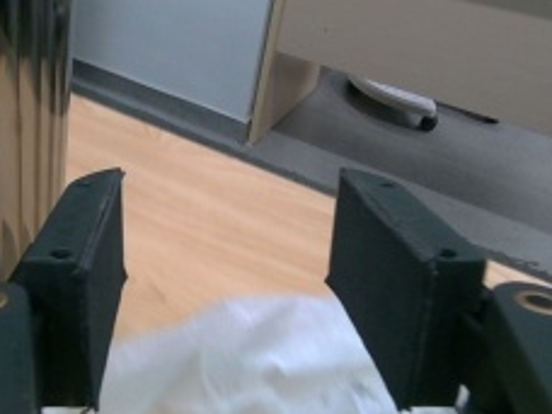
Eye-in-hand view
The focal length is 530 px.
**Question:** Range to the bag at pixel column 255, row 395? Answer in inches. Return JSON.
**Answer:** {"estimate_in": 11.8}

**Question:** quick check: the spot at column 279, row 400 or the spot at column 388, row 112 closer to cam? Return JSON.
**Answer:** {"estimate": "spot at column 279, row 400"}

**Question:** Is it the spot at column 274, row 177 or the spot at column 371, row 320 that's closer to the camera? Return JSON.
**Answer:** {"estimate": "spot at column 371, row 320"}

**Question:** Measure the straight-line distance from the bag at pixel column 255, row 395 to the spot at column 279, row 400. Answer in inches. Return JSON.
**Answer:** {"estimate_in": 0.5}

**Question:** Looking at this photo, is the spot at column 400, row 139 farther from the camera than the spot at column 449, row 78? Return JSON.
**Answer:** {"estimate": true}

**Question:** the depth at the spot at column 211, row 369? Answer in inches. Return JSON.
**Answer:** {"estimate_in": 12.1}

